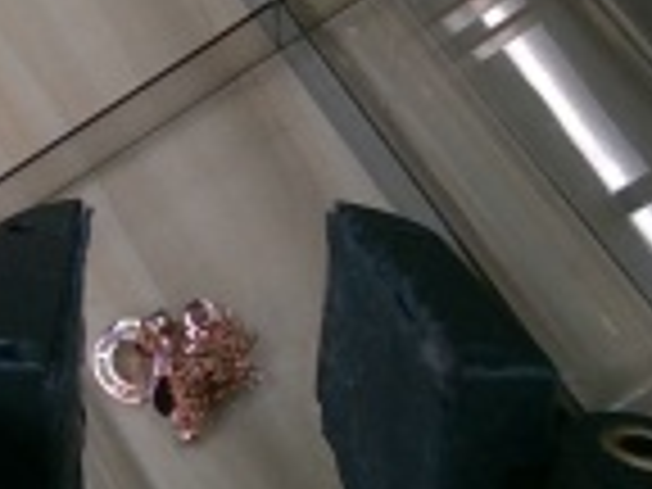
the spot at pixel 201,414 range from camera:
15 centimeters
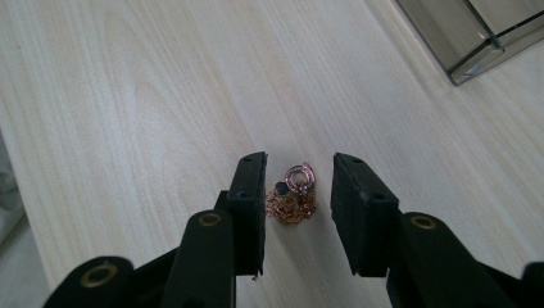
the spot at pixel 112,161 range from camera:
13 centimeters
